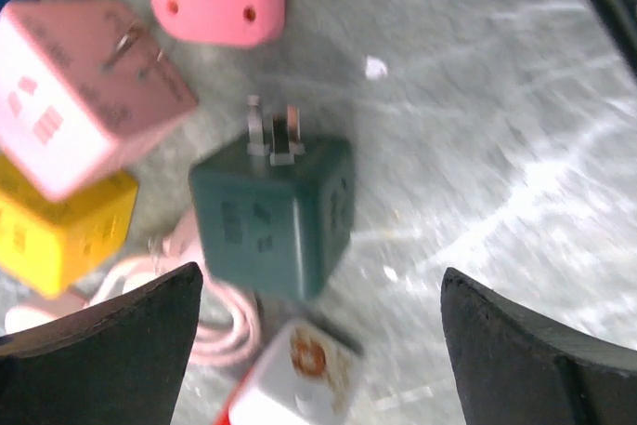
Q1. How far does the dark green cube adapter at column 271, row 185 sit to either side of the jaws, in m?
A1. 0.018 left

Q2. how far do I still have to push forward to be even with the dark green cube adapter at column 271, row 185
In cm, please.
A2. 2.3

